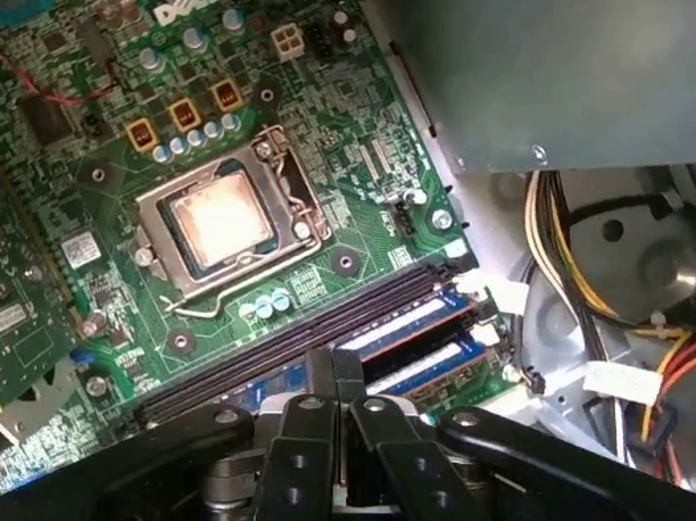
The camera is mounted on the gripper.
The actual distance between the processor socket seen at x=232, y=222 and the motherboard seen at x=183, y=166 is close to 3.0 centimeters.
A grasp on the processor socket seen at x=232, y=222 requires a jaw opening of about 5.1 centimeters.
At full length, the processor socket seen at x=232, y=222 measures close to 7.2 centimeters.
